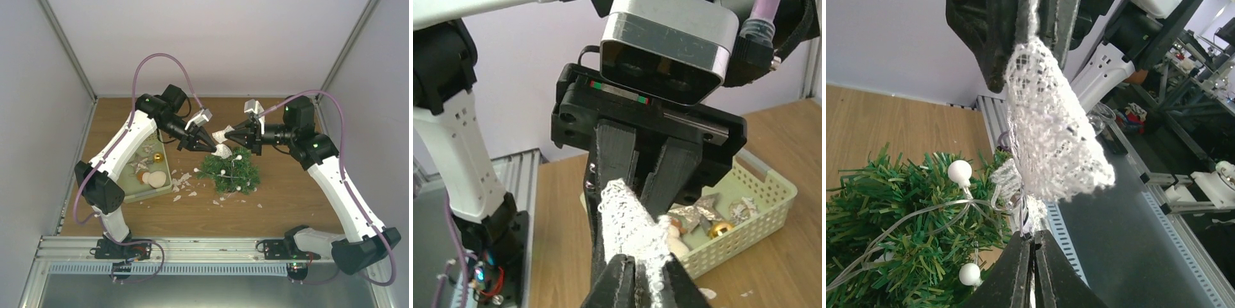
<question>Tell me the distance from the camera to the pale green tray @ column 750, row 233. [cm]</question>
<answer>48.3</answer>
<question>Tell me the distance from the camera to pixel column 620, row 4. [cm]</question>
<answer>10.2</answer>
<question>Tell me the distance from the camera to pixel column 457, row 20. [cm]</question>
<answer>35.4</answer>
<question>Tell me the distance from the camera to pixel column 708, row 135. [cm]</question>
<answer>17.0</answer>
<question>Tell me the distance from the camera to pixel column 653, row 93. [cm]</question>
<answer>13.4</answer>
